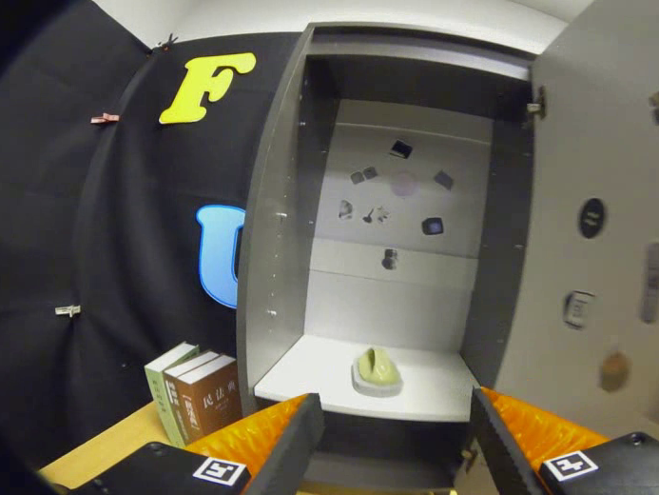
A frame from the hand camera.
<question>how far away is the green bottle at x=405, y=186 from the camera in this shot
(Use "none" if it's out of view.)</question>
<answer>none</answer>
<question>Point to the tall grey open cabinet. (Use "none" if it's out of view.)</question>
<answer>x=390, y=223</answer>
